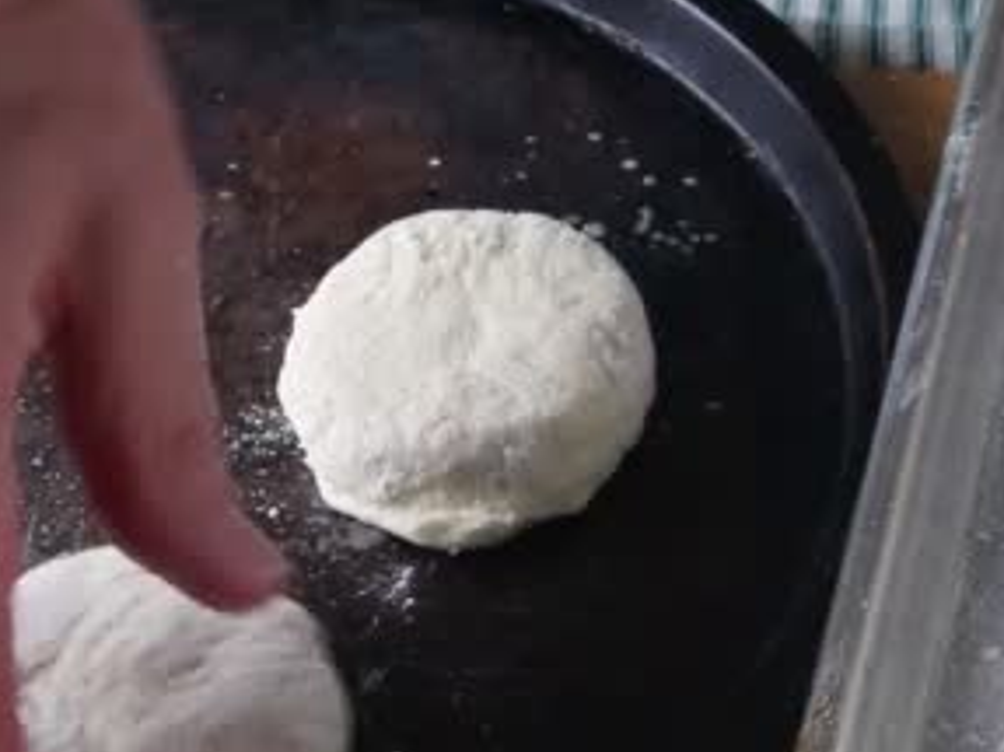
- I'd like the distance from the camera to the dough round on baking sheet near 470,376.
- 60.1cm or so.
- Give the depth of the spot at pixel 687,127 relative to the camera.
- The spot at pixel 687,127 sits about 67.2cm away.
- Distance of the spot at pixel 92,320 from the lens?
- Maybe 40.9cm.
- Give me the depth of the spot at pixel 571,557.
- About 59.7cm from the camera.
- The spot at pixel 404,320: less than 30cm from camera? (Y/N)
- N
